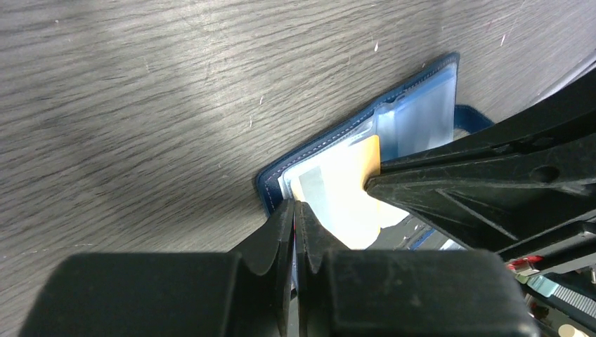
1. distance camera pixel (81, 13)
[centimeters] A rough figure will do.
8 centimeters
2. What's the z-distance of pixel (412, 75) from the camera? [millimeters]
180 millimeters
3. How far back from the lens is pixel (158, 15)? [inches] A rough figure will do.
3 inches
